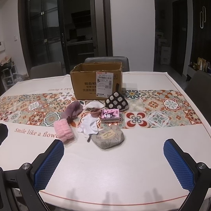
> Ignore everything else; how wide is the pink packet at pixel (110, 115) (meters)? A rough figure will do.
0.07
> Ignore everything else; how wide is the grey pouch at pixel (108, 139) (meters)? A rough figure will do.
0.09
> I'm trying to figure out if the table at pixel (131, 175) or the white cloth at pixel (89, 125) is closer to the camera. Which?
table
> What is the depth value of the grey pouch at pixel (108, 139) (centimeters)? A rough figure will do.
37
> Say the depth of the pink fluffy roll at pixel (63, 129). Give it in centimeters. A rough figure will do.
37
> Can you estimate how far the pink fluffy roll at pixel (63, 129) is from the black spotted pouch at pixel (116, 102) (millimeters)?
233
